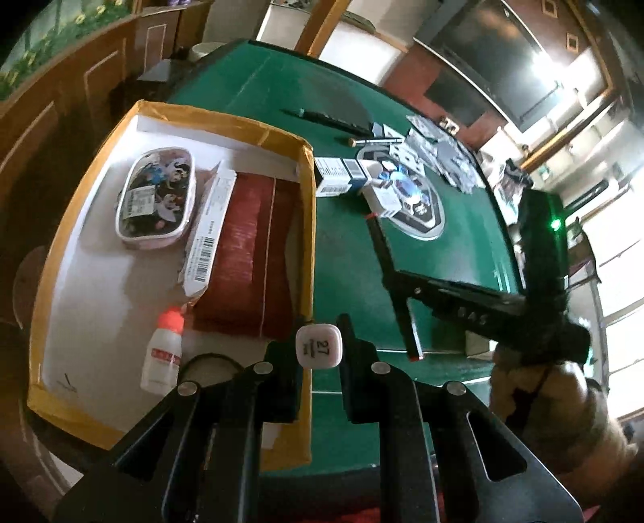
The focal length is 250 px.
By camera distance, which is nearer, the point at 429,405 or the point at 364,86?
the point at 429,405

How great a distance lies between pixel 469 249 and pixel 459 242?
33mm

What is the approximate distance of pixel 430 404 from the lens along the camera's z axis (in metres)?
0.064

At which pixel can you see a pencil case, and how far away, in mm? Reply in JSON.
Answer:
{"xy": [155, 197], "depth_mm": 171}

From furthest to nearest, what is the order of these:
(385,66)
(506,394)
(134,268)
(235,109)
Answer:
(385,66) > (235,109) > (134,268) > (506,394)

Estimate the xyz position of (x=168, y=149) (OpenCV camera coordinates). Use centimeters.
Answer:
(-14.3, -10.8, 18.8)

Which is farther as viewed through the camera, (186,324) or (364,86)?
(364,86)

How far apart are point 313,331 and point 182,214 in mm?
157

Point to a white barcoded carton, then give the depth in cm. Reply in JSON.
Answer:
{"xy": [209, 233], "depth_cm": 18.6}

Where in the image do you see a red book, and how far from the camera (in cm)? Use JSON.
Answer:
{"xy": [250, 258], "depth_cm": 19.9}

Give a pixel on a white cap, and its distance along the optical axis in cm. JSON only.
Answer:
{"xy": [319, 346], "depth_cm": 8.0}

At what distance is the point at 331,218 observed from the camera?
0.956 feet

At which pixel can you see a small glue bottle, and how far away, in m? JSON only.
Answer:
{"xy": [163, 354], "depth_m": 0.139}

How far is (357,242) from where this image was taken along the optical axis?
29.3 centimetres

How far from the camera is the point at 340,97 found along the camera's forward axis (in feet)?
1.476

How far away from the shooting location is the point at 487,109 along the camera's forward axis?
1.339 metres

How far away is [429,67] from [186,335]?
189.6 centimetres

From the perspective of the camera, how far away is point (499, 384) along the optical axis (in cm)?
13.9

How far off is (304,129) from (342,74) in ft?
1.188

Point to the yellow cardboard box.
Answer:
(81, 193)

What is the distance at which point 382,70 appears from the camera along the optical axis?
49.88 inches

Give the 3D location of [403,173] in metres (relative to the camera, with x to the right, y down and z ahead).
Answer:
(0.149, -0.159, 0.404)

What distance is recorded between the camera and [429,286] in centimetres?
17.7
